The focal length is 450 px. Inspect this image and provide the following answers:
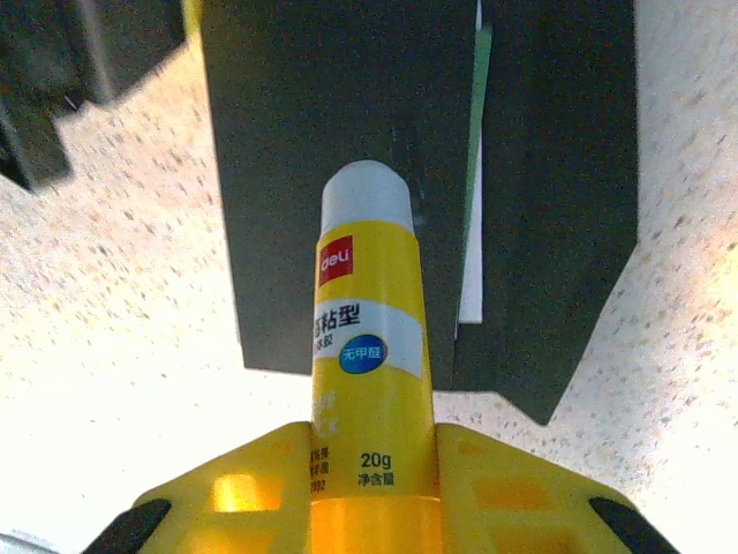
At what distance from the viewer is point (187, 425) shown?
0.26 meters

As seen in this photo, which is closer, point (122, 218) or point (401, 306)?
point (401, 306)

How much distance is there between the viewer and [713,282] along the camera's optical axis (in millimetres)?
175

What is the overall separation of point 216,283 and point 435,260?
0.348 feet

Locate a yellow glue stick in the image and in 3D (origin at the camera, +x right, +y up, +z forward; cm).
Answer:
(367, 317), at (-0.1, -0.7, 8.9)

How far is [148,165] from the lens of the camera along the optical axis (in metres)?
0.20

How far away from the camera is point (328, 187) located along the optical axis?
0.12m

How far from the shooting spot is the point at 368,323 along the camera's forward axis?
3.46 inches

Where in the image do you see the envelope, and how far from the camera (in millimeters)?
(288,173), 189 millimeters

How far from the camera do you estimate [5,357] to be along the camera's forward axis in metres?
0.27

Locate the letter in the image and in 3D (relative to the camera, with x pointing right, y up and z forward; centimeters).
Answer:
(471, 237), at (4.1, 1.8, 18.5)

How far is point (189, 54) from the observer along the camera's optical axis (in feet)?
0.58

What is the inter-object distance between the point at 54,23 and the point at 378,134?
10.7 centimetres

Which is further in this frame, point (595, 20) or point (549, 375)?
point (549, 375)

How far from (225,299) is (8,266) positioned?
125 mm

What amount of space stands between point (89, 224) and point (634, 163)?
0.24m

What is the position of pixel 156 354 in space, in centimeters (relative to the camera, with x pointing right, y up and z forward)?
(-11.6, -4.0, 24.4)

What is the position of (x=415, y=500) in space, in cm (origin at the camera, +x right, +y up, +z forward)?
(0.7, -3.6, 7.4)

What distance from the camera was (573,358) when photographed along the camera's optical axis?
198 mm

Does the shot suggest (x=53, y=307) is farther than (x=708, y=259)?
Yes
